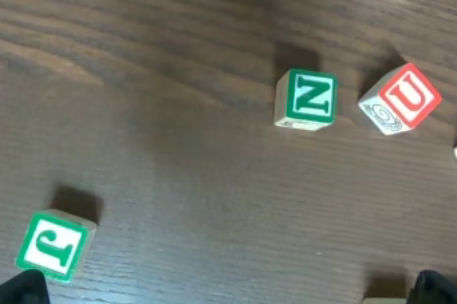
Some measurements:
Question: Select false or true: the green-marked cube at [59, 233] is to the right of the block at [402, 97].
(a) false
(b) true
Answer: (a)

Question: For the block at [402, 97] to have a smaller x coordinate than the green-marked cube at [59, 233], which way must the x-axis increase across the image: left or right?
(a) left
(b) right
Answer: (a)

